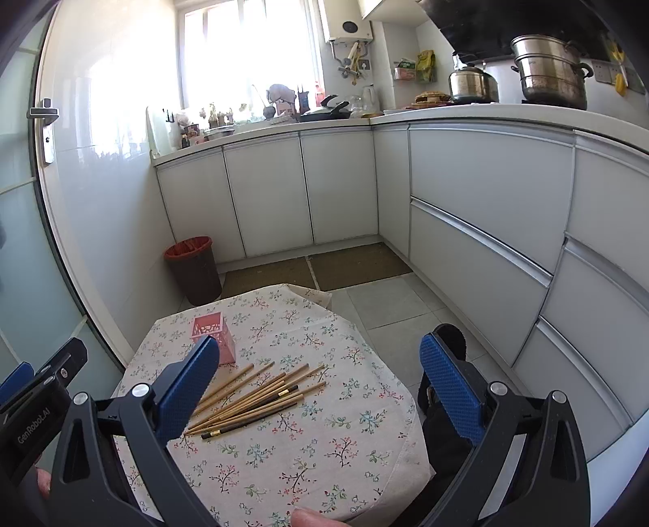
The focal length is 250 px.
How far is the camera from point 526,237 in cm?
44.8

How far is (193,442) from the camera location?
33.2 centimetres

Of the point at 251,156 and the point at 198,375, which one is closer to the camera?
the point at 198,375

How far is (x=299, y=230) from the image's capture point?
54.54 inches

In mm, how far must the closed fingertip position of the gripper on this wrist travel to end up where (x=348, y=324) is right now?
494

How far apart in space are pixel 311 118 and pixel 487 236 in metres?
1.138

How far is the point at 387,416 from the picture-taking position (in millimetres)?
362

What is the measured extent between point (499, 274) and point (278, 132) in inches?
44.43

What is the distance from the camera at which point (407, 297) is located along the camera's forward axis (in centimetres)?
105.1

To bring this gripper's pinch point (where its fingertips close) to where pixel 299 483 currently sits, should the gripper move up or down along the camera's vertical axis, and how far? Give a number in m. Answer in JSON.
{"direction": "down", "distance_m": 0.288}

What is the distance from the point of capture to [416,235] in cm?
104.0

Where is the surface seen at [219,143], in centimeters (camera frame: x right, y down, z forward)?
(-50.0, -62.0, 106.4)

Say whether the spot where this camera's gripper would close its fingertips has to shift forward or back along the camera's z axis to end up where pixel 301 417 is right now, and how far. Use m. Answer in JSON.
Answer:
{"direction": "forward", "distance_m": 0.256}

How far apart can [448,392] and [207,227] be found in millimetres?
1388

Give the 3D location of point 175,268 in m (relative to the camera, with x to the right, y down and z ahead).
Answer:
(-0.696, 0.002, 1.063)

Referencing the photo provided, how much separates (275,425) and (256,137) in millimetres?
1206

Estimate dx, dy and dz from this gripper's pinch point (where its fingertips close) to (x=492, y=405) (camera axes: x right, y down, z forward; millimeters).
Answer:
(56, 9, -71)

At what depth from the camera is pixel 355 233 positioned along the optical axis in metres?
1.462

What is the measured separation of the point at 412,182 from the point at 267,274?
34.82 inches

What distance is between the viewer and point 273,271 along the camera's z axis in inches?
54.41

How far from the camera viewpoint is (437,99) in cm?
102.2

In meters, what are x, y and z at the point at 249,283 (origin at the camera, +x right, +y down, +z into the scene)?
(-0.380, 0.080, 1.307)

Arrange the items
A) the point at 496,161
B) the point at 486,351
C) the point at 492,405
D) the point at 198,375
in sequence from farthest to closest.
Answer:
the point at 486,351
the point at 496,161
the point at 198,375
the point at 492,405

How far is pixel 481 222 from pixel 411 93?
1.228 m

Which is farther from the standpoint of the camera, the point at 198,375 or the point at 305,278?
the point at 305,278

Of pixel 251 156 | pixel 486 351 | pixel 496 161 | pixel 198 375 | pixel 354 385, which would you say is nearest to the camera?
pixel 198 375

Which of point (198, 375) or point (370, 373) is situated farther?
point (370, 373)
